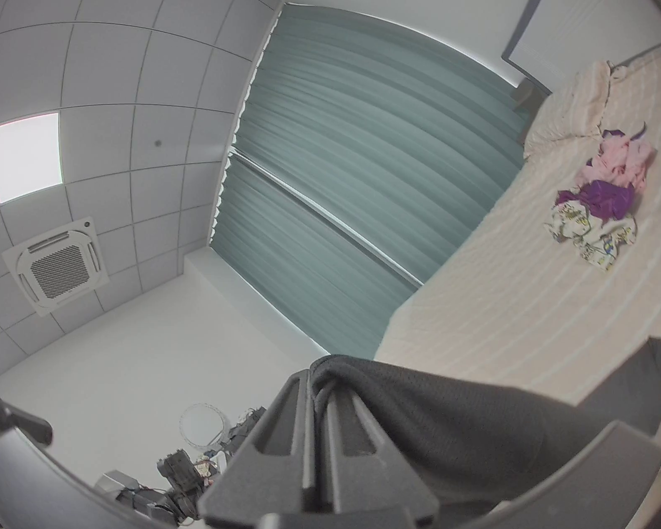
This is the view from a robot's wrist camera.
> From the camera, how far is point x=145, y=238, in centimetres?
197.1
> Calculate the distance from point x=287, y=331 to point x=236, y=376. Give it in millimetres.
868
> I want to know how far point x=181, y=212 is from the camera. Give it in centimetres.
224.7
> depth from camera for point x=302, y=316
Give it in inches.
108.7
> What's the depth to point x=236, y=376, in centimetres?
228.4
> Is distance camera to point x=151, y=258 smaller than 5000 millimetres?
yes
